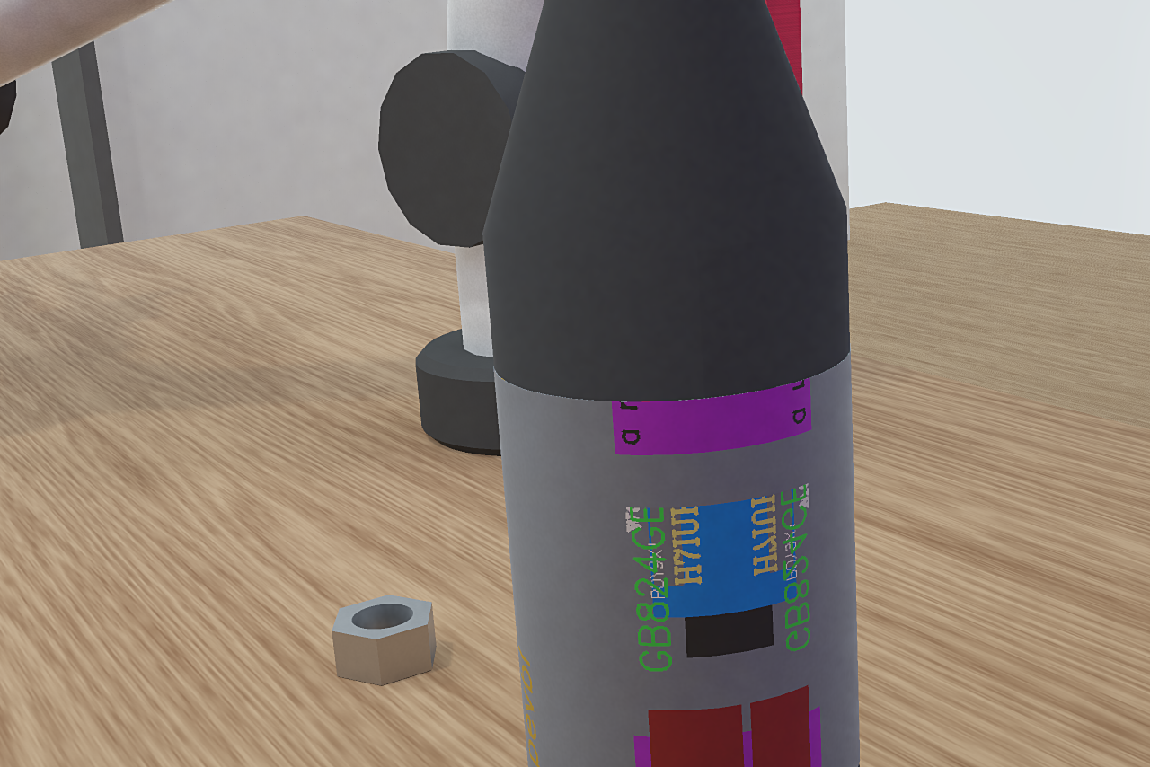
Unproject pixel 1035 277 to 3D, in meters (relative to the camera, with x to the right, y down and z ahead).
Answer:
(1.474, -0.338, 4.841)

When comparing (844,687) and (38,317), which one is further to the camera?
(38,317)

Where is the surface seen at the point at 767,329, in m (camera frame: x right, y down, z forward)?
(0.029, -0.008, 0.228)

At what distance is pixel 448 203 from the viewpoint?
572 mm

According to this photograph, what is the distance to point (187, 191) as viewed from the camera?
382.5 cm

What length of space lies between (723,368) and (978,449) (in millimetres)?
351

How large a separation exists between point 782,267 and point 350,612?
0.224 meters

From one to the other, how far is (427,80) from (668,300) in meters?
0.361

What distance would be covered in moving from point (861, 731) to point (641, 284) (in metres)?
0.177

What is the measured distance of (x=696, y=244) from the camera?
0.727ft

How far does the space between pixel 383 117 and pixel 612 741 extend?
0.382 metres

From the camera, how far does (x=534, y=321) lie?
234 mm

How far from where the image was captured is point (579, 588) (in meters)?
0.241

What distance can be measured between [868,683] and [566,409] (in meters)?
0.182

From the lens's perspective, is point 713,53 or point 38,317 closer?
point 713,53

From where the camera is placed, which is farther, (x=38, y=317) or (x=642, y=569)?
(x=38, y=317)

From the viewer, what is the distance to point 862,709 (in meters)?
0.369

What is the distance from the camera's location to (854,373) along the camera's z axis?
2.184 ft

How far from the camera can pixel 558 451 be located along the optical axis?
237 mm

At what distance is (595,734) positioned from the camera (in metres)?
0.247

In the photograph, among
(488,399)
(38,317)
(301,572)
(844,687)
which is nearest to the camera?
(844,687)

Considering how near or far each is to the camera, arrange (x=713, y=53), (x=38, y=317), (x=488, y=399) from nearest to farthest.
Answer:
(x=713, y=53), (x=488, y=399), (x=38, y=317)

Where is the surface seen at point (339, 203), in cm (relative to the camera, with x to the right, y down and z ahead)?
(-64.5, -49.3, 413.9)
